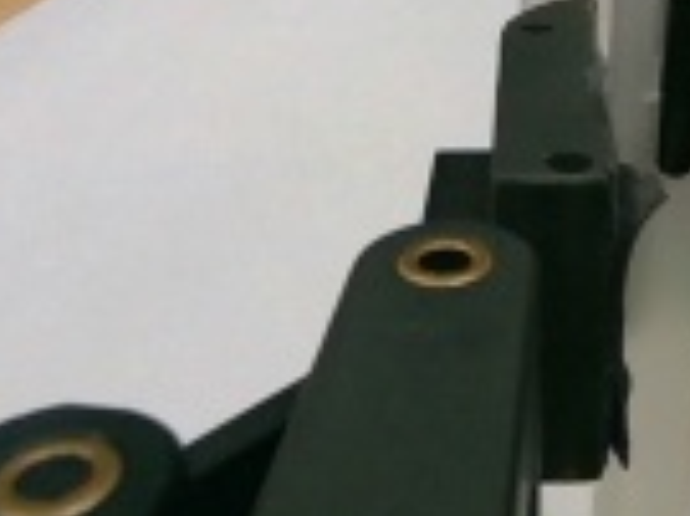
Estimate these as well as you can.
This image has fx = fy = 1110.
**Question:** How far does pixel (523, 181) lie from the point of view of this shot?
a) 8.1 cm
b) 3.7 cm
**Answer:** a) 8.1 cm

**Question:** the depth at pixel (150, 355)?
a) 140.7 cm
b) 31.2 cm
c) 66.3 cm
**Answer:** b) 31.2 cm

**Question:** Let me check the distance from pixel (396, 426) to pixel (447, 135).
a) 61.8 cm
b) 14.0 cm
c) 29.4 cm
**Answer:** c) 29.4 cm

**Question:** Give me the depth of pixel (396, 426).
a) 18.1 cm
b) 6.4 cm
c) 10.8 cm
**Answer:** b) 6.4 cm

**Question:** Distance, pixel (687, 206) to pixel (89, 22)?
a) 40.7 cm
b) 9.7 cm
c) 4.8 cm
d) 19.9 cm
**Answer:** a) 40.7 cm

